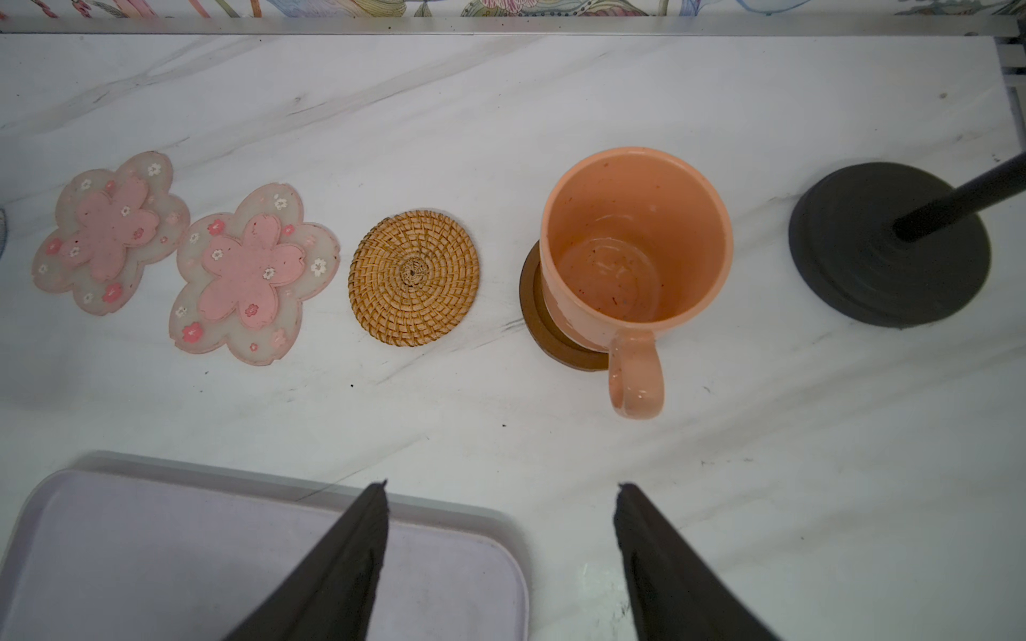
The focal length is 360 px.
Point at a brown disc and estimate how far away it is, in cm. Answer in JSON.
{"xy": [414, 259], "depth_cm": 29.0}
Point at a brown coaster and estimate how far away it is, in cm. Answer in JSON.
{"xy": [557, 345], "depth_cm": 25.3}
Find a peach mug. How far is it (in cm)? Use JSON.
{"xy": [636, 221], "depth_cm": 23.0}
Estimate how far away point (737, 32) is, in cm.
33.2
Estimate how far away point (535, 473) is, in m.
0.24
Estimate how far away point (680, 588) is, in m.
0.06
